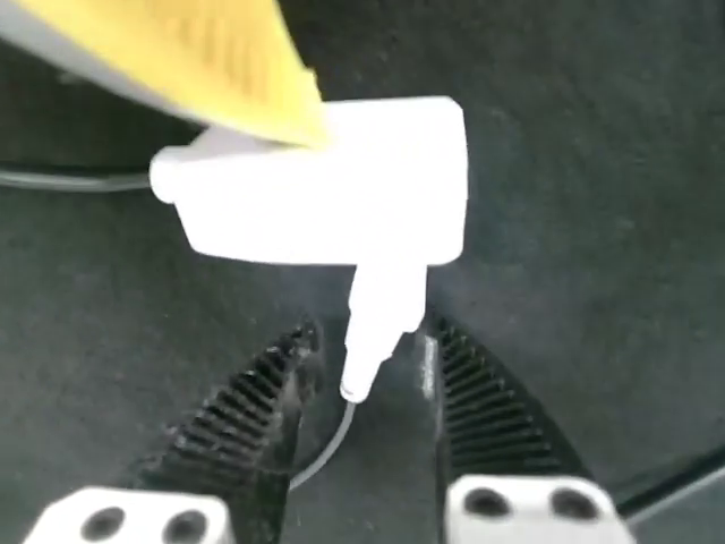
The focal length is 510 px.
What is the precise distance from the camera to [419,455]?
15.2cm

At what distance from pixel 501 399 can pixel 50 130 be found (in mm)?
116

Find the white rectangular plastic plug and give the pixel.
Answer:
[340, 187]

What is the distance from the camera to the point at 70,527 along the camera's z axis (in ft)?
0.231

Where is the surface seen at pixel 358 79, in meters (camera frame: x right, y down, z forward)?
(0.000, -0.038, 0.105)

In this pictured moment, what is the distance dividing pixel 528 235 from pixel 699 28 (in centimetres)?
4.9

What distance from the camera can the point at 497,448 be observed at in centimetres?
8.9

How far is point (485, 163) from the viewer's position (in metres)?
0.110

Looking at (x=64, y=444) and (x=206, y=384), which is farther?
(x=64, y=444)

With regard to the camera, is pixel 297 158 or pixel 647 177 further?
pixel 647 177

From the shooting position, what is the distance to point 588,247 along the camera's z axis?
11.6 cm

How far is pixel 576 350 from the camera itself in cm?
12.8

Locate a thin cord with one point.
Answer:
(323, 453)

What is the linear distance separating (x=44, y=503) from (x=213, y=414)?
0.464 feet

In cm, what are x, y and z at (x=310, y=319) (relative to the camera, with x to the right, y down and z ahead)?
(-1.2, 1.4, 13.4)

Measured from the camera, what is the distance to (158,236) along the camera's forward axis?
5.07 inches

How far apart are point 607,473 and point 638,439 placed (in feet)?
0.048

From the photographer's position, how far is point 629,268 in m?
0.117

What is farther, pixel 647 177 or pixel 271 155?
pixel 647 177
